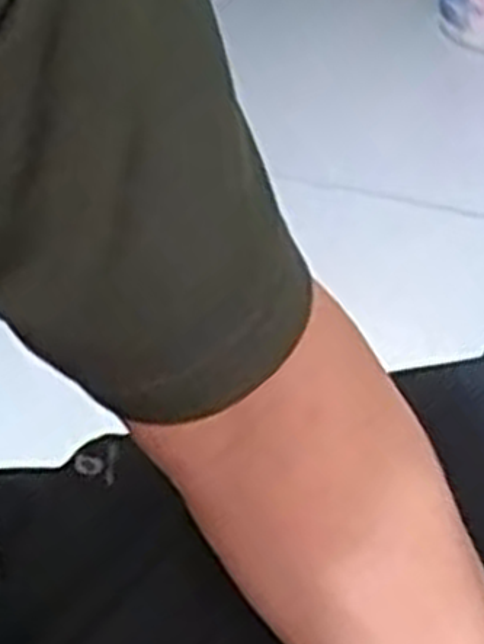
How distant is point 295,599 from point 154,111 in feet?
0.563

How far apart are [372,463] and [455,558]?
0.158 ft

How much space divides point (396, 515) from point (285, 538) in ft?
0.136

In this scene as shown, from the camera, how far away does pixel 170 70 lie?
0.329 meters

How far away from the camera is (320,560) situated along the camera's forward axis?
0.386 m

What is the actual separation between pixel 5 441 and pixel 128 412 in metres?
0.185

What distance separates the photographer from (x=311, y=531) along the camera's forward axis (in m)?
0.389

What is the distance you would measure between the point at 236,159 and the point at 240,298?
0.043m

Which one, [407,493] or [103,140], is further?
[407,493]

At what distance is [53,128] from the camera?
1.019 feet

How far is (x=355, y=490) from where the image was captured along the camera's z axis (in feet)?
1.300

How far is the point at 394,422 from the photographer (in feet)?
1.351

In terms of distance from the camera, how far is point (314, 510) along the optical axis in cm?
39.1

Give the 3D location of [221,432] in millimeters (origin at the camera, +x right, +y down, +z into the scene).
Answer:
(-7, 39, 396)

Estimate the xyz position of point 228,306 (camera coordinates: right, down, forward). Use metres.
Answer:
(-0.004, -0.005, 0.362)

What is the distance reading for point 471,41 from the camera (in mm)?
1926

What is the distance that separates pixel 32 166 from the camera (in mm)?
314

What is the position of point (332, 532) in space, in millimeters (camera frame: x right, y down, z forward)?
(31, 73, 389)

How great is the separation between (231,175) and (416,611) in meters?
0.162
